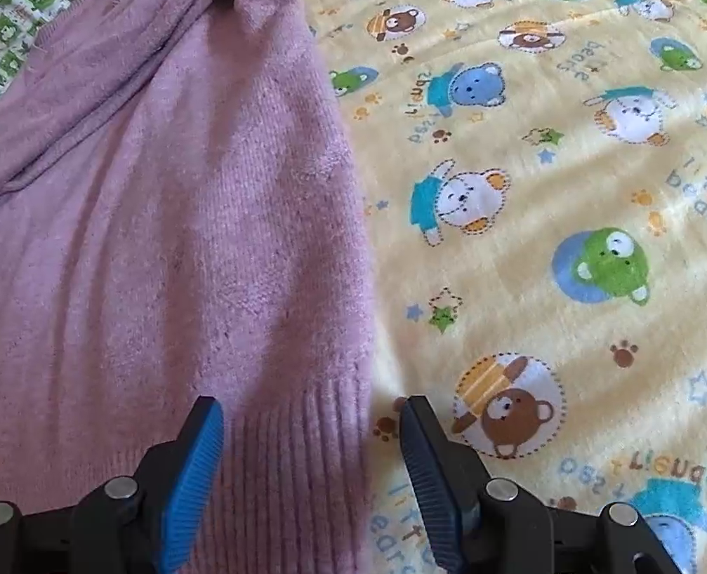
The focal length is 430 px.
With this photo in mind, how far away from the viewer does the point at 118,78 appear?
29.6 centimetres

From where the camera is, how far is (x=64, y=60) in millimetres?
322

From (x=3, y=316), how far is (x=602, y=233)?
1.187 feet

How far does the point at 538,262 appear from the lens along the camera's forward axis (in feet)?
0.416

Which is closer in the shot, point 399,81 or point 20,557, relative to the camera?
point 20,557

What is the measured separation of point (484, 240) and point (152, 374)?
0.134 meters

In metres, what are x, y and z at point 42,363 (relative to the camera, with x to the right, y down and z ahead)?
(-0.183, 0.045, 0.207)

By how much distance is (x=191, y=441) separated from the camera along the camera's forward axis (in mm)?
93

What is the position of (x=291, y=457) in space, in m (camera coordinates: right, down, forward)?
(-0.018, 0.051, 0.122)

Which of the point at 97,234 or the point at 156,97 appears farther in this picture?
the point at 156,97

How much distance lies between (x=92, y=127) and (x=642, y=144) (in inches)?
15.22

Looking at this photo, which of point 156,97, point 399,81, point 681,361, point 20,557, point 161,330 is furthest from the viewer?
point 156,97

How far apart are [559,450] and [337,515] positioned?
65mm

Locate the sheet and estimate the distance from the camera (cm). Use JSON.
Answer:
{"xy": [630, 184], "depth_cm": 12.2}

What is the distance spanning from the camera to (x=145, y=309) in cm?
17.2

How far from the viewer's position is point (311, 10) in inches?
9.51

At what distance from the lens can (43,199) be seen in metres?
0.289

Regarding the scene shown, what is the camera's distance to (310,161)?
162 mm
